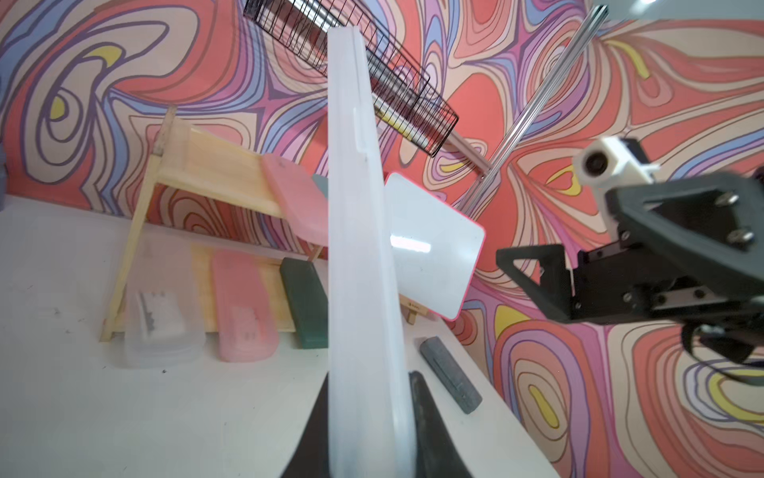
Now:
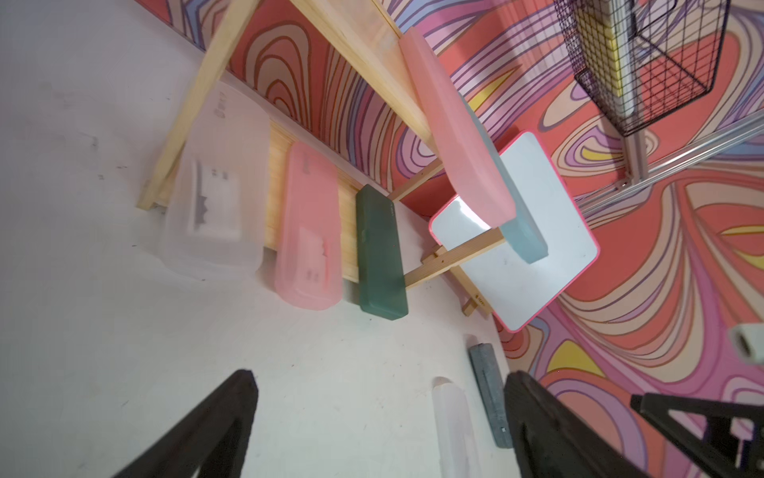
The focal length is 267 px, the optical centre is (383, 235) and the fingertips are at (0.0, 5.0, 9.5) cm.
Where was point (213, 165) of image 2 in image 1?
[151, 290]
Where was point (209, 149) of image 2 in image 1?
[146, 281]
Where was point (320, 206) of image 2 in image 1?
[245, 287]
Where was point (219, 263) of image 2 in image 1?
[172, 350]
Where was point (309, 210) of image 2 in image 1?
[236, 293]
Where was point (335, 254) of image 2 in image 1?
[266, 316]
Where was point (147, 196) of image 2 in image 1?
[106, 329]
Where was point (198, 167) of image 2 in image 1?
[140, 296]
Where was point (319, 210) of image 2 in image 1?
[245, 290]
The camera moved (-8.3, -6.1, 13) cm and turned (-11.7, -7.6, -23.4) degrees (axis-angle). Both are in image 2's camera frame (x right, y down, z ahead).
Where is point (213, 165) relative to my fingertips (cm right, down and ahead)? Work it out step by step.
In image 1: (151, 290)
Lens distortion: small, but non-square pixels can throw off triangulation
Depth ≈ 24.5 cm
Right of the camera ≈ -15.7 cm
Down from the camera ≈ -6.0 cm
Offset = (right, down, depth) − fingertips = (-15.7, -6.0, 24.5) − (0.0, 5.0, 9.5) = (-15.7, -11.0, 15.0) cm
Between the fingers? no
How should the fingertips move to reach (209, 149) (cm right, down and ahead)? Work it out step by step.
In image 1: (146, 281)
Lens distortion: small
Without the rotation = (146, 281) rotated by (11.7, 7.6, 23.4) degrees = (210, 143)
Parallax in y = 143 − 149 = -6 px, too small to triangulate
Depth ≈ 24.9 cm
Right of the camera ≈ -16.3 cm
Down from the camera ≈ -7.5 cm
Offset = (right, down, depth) − fingertips = (-16.3, -7.5, 24.9) − (0.0, 5.0, 9.5) = (-16.3, -12.5, 15.4) cm
Between the fingers? no
